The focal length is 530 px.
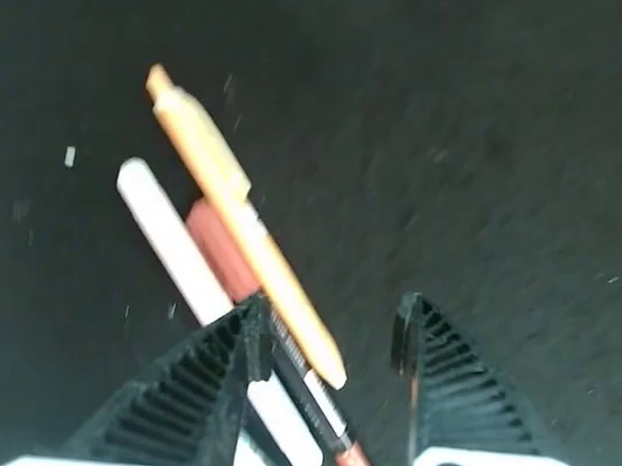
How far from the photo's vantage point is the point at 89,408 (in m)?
0.219

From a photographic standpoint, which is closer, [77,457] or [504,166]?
[77,457]

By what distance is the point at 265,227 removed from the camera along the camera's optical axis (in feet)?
0.752

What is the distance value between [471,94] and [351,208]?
7.7 centimetres

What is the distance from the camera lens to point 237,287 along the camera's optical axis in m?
0.219

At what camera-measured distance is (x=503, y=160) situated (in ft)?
0.795

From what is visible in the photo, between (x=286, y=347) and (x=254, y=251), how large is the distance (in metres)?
0.043

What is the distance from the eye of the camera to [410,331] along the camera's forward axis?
0.119 meters

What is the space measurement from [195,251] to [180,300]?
2.3 centimetres

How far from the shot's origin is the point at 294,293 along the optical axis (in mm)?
222

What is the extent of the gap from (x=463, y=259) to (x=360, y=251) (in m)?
0.048

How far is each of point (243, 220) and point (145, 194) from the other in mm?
42

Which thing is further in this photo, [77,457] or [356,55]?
[356,55]

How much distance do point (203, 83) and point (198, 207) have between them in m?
0.055

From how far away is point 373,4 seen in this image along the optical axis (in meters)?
0.237

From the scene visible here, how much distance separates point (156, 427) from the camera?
91mm

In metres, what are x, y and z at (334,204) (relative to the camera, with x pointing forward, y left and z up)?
(0.233, -0.010, 0.013)

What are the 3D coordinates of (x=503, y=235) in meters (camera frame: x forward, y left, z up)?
(0.241, -0.088, -0.001)

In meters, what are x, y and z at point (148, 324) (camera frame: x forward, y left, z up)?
(0.223, 0.068, -0.039)

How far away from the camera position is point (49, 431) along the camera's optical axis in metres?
0.217

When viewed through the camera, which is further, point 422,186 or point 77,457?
point 422,186
